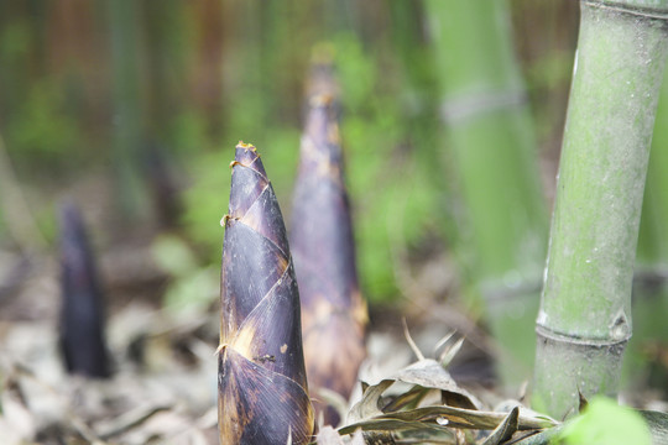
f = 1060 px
Question: What's the z-distance of the purple-brown sheath at pixel (x=325, y=260) from the camera? (Unit: inches) Roughly is fine. Spell it out.
Answer: Thirty-eight inches.

